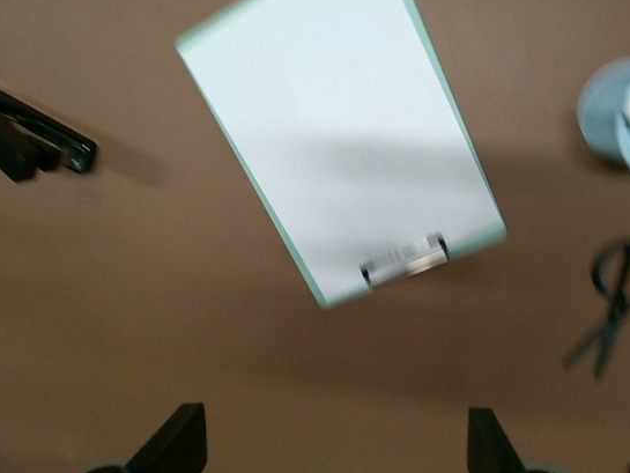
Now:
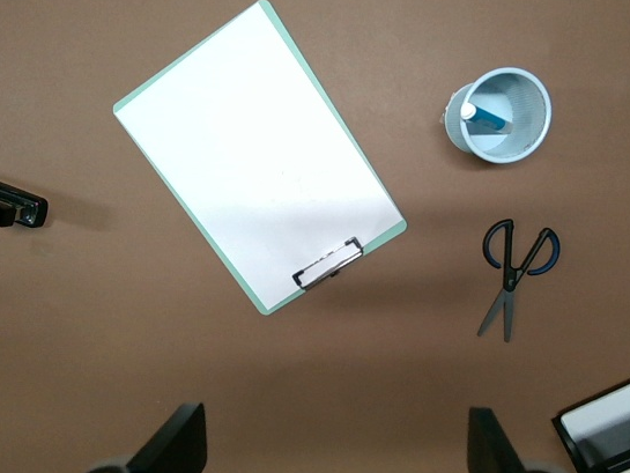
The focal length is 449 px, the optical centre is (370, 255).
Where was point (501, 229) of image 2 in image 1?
[620, 251]
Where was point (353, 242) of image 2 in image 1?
[437, 239]
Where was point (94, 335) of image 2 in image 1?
[136, 298]
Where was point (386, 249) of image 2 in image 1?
[476, 256]
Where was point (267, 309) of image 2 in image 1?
[327, 303]
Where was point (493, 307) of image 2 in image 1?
[588, 336]
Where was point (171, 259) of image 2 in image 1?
[227, 229]
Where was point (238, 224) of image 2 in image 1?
[307, 201]
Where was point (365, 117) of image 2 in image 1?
[480, 91]
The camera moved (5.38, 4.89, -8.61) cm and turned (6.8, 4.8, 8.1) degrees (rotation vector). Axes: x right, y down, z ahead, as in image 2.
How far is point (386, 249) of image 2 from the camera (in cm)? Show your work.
In image 1: (476, 256)
Lens distortion: small
Without the rotation = (476, 256) rotated by (-6.8, -4.8, -8.1) degrees = (440, 297)
Disparity in x = 440 − 386 = 54 px
Pixels from centre = 440 − 370 = 70 px
Depth = (focal length × move right − pixels from centre × move ahead) ÷ disparity = (449 × 5.38 − 70 × (-8.61)) ÷ 54 = (2415.62 − (-602.7)) ÷ 54 = 3018.32 ÷ 54 = 55.9 cm
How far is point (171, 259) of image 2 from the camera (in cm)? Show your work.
In image 1: (227, 229)
Lens distortion: small
Without the rotation = (227, 229) rotated by (-6.8, -4.8, -8.1) degrees = (185, 306)
Disparity in y = 306 − 259 = 47 px
Pixels from centre = 306 − 255 = 51 px
Depth = (focal length × move down − pixels from centre × move ahead) ÷ disparity = (449 × 4.89 − 51 × (-8.61)) ÷ 47 = (2195.61 − (-439.11)) ÷ 47 = 2634.72 ÷ 47 = 56.1 cm
